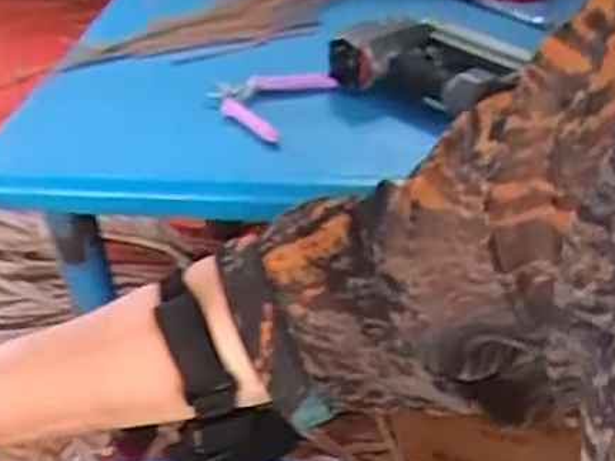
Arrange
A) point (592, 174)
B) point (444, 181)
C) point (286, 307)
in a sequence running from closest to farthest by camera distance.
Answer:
point (592, 174) → point (444, 181) → point (286, 307)

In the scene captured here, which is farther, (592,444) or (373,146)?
(373,146)

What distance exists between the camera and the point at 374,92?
0.883 m

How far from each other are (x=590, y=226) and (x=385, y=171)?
520mm

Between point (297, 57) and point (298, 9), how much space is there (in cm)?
9.8

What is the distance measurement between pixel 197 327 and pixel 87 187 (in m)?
0.438

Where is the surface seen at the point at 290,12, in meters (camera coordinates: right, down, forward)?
(-0.021, -0.267, 1.038)

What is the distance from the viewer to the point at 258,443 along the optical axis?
0.446m

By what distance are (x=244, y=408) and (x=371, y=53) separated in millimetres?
532

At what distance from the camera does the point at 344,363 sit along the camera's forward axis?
424 mm

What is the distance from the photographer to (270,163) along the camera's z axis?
0.798 meters

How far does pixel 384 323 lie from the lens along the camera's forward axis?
41.0 cm

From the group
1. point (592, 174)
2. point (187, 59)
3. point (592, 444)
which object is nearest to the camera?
point (592, 174)

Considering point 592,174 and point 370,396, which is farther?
point 370,396

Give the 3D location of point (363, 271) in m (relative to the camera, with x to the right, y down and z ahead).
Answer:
(0.027, 0.020, 0.412)

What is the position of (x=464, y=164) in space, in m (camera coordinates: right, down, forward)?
(0.068, -0.028, 0.372)

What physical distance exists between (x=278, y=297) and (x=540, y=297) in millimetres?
126

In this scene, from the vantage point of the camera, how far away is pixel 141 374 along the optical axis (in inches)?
16.27

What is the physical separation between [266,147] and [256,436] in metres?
0.418

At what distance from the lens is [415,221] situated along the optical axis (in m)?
0.381

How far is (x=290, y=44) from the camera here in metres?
0.974

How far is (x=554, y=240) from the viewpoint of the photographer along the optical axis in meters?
0.344
